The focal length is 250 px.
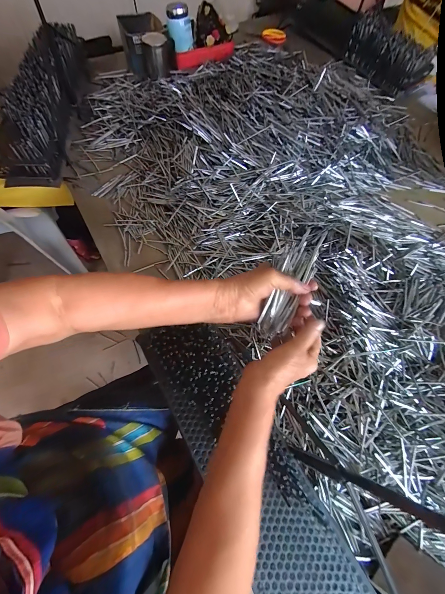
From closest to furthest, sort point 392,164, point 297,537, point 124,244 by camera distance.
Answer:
point 297,537, point 124,244, point 392,164

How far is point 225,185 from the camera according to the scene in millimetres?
676

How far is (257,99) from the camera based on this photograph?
665 mm

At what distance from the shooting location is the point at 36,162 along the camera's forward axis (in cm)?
59.2

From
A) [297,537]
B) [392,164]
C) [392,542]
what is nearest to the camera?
[297,537]

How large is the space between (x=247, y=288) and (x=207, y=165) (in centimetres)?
48.9

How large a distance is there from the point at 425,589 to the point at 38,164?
1101 mm

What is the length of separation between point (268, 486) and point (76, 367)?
2.845 ft

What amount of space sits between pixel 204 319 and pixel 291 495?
1.011 ft

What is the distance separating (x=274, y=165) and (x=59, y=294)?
0.608m

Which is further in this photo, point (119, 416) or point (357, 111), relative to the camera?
point (357, 111)

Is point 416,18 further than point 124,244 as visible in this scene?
Yes

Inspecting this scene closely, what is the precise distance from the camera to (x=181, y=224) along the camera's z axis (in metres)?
0.658

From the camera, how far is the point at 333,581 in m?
0.367

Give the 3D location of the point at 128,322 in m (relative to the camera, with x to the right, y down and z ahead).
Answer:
(-0.120, 0.032, 0.322)

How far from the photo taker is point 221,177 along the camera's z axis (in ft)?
2.234

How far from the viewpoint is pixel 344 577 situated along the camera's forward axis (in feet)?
1.214

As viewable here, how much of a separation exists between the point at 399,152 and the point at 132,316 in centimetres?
98.6

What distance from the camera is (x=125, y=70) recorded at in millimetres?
856

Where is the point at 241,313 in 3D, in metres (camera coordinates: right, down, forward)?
(0.026, 0.021, 0.343)

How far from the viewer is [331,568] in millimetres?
372

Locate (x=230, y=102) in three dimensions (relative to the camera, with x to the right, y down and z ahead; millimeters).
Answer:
(22, -532, 670)

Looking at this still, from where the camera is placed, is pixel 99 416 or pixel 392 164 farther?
pixel 392 164
